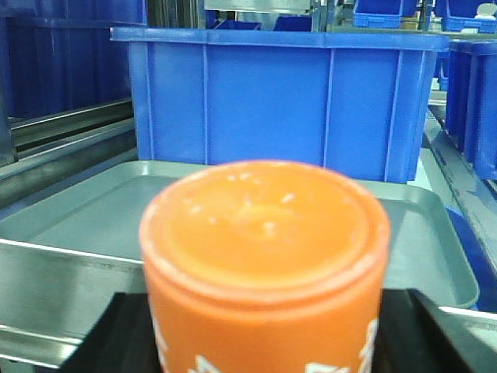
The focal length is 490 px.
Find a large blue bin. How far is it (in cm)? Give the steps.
Location: (335, 100)
Opposite edges: (134, 101), (425, 108)
Size in the image = √((425 − 134)² + (108 − 101)²) = 291 px
Physical size ≈ 32.5 cm
Distance from the camera = focal length × physical size / size in the image = 490 × 32.5 / 291 = 54.7 cm
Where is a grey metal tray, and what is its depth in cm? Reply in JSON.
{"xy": [93, 217], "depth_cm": 45.8}
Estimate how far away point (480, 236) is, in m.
0.404
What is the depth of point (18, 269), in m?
0.341
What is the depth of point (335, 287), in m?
0.079
